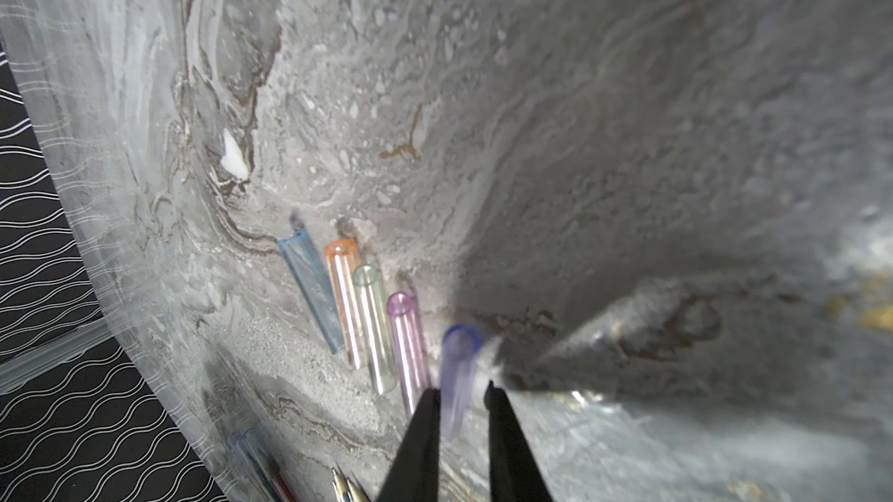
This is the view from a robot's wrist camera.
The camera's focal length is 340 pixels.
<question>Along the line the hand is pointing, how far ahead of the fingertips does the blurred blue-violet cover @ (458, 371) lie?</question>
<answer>Counting only the direction the gripper points, the blurred blue-violet cover @ (458, 371) is ahead of the jaw tips by 1.2 centimeters.</answer>
